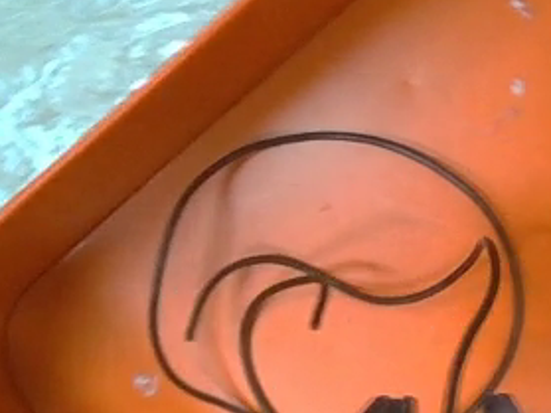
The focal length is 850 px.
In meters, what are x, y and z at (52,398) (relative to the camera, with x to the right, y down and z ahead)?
(-0.052, 0.047, 0.222)

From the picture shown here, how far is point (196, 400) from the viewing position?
0.213 m

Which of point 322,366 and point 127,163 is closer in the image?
point 127,163

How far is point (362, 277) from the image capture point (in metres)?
0.199

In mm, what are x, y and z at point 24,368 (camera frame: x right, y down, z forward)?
(-59, 40, 223)

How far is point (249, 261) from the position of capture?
0.206m

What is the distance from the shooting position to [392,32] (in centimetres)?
19.3

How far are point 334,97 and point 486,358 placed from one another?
0.228 feet

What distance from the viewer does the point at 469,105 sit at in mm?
189

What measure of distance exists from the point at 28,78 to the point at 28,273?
46mm

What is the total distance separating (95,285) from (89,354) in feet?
0.056

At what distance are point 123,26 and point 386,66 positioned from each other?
62mm

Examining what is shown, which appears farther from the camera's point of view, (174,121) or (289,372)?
(289,372)

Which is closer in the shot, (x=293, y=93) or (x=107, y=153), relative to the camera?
(x=107, y=153)

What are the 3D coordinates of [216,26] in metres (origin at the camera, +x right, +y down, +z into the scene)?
(-0.009, -0.029, 0.145)

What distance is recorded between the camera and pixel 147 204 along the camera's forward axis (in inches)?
8.34

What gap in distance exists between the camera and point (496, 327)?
19.2 cm

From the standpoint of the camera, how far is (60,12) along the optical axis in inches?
8.50

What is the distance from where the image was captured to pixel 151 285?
0.213m

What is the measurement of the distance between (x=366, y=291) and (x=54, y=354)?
0.078 metres

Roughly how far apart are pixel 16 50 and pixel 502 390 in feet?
0.452
